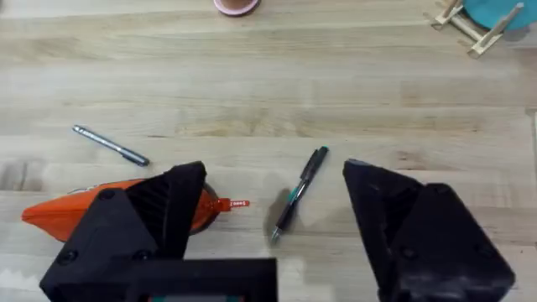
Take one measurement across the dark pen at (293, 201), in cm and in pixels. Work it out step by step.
Actual size ≈ 14.7 cm
Opposite edges: (272, 242), (323, 146)
Apparent size = √((323 − 272)² + (242 − 146)²) = 109 px
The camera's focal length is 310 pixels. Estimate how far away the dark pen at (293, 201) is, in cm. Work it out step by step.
Distance = focal length × actual size ÷ apparent size = 310 × 14.7 ÷ 109 = 41.8 cm
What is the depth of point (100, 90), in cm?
50.7
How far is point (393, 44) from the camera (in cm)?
46.0
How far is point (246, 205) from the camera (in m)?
0.424
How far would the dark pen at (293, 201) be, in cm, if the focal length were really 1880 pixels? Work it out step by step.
Distance = focal length × actual size ÷ apparent size = 1880 × 14.7 ÷ 109 = 253.5 cm
